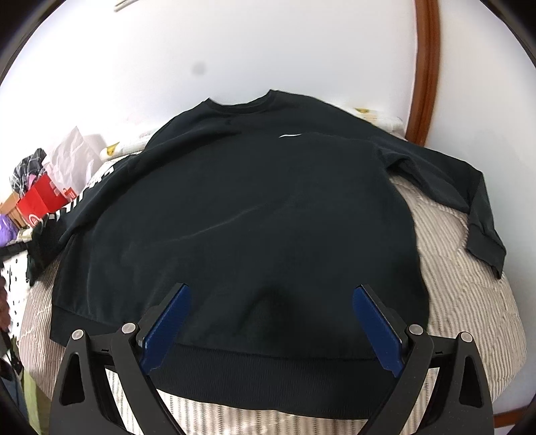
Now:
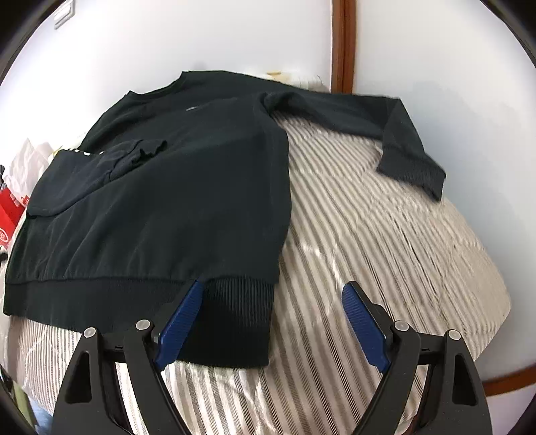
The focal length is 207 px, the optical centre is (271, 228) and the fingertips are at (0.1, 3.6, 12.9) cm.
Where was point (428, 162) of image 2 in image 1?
[497, 242]
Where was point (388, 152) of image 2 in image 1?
[472, 229]
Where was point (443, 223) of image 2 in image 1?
[499, 297]
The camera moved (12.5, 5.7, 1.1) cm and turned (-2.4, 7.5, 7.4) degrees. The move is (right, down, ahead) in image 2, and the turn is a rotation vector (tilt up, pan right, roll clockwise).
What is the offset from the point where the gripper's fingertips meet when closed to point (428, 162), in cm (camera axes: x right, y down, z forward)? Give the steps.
Match in image 1: (497, 242)
Lens distortion: too large to triangulate
Depth ≈ 20.7 cm
Right of the camera ≈ 21.0 cm
Down from the camera ≈ -8.7 cm
Offset = (right, down, depth) - fingertips = (21.0, -8.7, 20.7) - (0.1, 3.6, 12.9) = (20.9, -12.3, 7.8) cm
Would the fingertips close on that exact spot? no
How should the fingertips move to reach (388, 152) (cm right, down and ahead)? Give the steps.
Match in image 1: (472, 229)
Lens distortion: too large to triangulate
Depth ≈ 22.6 cm
Right of the camera ≈ 15.4 cm
Down from the camera ≈ -9.9 cm
Offset = (right, down, depth) - fingertips = (15.4, -9.9, 22.6) - (0.1, 3.6, 12.9) = (15.3, -13.5, 9.7) cm
Would the fingertips close on that exact spot? no
